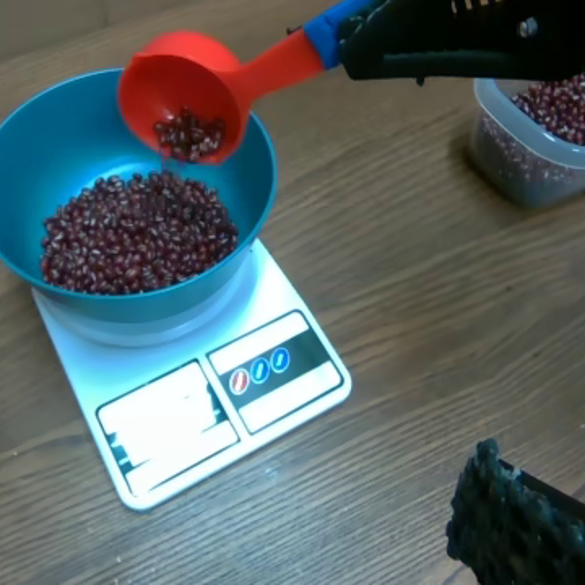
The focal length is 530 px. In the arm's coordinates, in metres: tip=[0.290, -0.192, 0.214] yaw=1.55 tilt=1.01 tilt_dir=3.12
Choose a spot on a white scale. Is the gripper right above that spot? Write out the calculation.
White scale: at (213, 400)
Where the gripper would land: (210, 573)
Error right in the picture ≈ 0.001 m
Error up in the picture ≈ 0.090 m
Picture right, in the arm's axes = (cos(yaw), sin(yaw)) = (cos(1.55), sin(1.55)) = (0.021, 1.000)
Picture up, in the arm's axes = (-sin(yaw), cos(yaw)) = (-1.000, 0.021)
Move = error right × picture right + error up × picture up = 0.001 × (0.021, 1.000) + 0.090 × (-1.000, 0.021) = (-0.090, 0.003) m
Goal = tip + move = (0.290, -0.192) + (-0.090, 0.003) = (0.200, -0.189) m
Length of the move = √((-0.090)² + 0.003²) = 0.090 m
Lined up (within 0.02 m)? 0.090 ≥ 0.02, so no
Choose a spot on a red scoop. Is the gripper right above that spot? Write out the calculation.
Red scoop: at (182, 98)
Where the gripper would land: (210, 573)
Error right in the picture ≈ -0.015 m
Error up in the picture ≈ 0.195 m
Picture right, in the arm's axes = (cos(yaw), sin(yaw)) = (cos(1.55), sin(1.55)) = (0.021, 1.000)
Picture up, in the arm's axes = (-sin(yaw), cos(yaw)) = (-1.000, 0.021)
Move = error right × picture right + error up × picture up = -0.015 × (0.021, 1.000) + 0.195 × (-1.000, 0.021) = (-0.195, -0.011) m
Goal = tip + move = (0.290, -0.192) + (-0.195, -0.011) = (0.095, -0.203) m
Length of the move = √((-0.195)² + (-0.011)²) = 0.195 m
Lined up (within 0.02 m)? 0.195 ≥ 0.02, so no
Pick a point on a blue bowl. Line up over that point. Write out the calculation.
Blue bowl: at (2, 179)
Where the gripper would land: (210, 573)
Error right in the picture ≈ -0.124 m
Error up in the picture ≈ 0.198 m
Picture right, in the arm's axes = (cos(yaw), sin(yaw)) = (cos(1.55), sin(1.55)) = (0.021, 1.000)
Picture up, in the arm's axes = (-sin(yaw), cos(yaw)) = (-1.000, 0.021)
Move = error right × picture right + error up × picture up = -0.124 × (0.021, 1.000) + 0.198 × (-1.000, 0.021) = (-0.201, -0.120) m
Goal = tip + move = (0.290, -0.192) + (-0.201, -0.120) = (0.089, -0.312) m
Length of the move = √((-0.201)² + (-0.120)²) = 0.234 m
Already lined up (within 0.02 m)? 0.234 ≥ 0.02, so no
